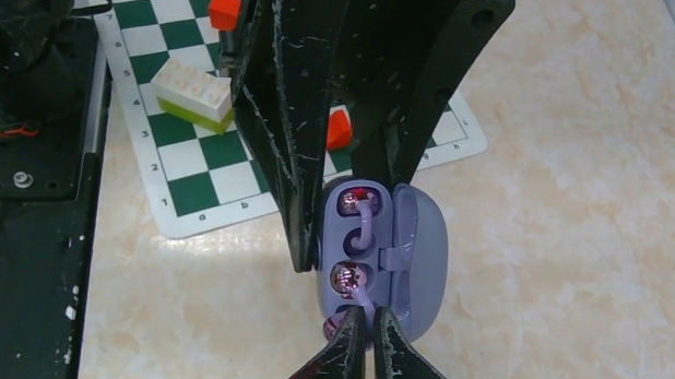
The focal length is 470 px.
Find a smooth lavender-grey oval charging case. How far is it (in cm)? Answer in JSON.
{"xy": [405, 258], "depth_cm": 17.7}
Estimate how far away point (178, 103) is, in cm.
42.3
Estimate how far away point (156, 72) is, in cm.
45.8
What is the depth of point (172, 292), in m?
0.38
